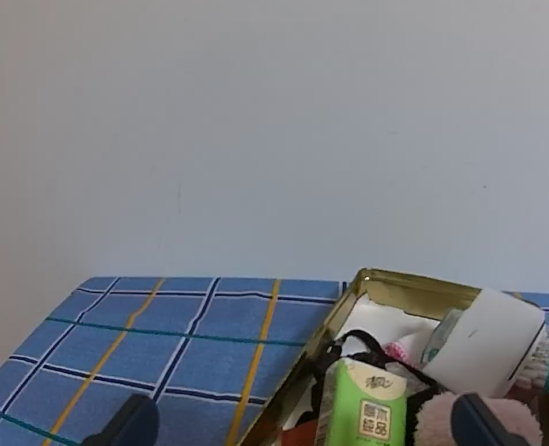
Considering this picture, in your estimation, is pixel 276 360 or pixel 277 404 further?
pixel 276 360

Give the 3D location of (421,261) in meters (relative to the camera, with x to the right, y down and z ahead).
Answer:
(0.178, 0.042, 0.403)

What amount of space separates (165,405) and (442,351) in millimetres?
220

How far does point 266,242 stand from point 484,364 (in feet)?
0.958

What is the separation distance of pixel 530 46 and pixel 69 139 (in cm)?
58.5

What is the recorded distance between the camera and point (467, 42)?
312mm

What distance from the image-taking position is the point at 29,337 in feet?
1.121

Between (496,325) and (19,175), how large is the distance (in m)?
0.633

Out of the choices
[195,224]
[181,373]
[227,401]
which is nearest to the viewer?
[227,401]

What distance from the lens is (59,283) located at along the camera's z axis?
50.5 centimetres

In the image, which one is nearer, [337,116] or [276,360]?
[276,360]

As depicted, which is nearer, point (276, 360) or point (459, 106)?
point (276, 360)

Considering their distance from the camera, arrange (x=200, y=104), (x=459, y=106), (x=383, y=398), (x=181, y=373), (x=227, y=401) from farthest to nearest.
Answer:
(x=200, y=104) → (x=459, y=106) → (x=181, y=373) → (x=227, y=401) → (x=383, y=398)

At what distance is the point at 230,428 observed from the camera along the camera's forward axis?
22.9cm

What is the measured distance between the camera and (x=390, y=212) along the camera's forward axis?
0.393 meters

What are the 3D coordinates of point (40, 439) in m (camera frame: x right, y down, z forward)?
(-0.205, 0.165, 0.207)

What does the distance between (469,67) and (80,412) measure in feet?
1.680

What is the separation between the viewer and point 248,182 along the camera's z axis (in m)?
0.412

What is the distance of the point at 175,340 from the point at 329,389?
204 mm

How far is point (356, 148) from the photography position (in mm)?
378

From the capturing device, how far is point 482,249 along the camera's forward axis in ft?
1.255

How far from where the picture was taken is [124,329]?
0.358 m

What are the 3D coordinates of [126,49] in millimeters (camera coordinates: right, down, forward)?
(-185, -224, 378)
